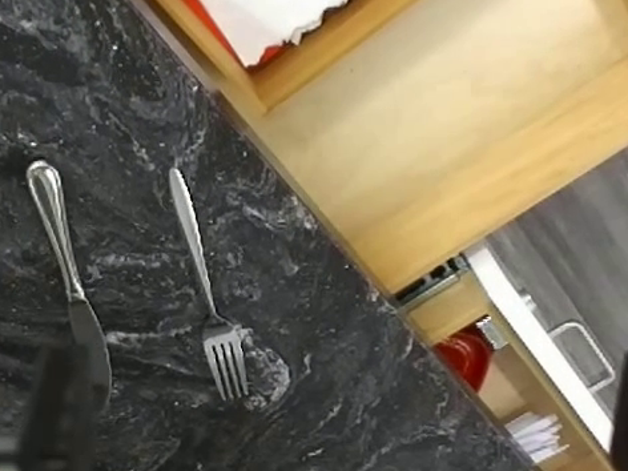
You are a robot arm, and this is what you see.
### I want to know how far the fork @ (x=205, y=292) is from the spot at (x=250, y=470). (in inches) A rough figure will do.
roughly 8 inches

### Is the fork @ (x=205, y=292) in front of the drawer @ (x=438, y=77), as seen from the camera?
yes

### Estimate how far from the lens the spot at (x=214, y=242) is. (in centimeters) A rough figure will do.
roughly 66 centimeters

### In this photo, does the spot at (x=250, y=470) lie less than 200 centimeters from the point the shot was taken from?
yes

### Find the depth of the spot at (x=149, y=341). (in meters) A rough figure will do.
roughly 0.69 meters

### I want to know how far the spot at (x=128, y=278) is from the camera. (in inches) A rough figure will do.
roughly 26 inches

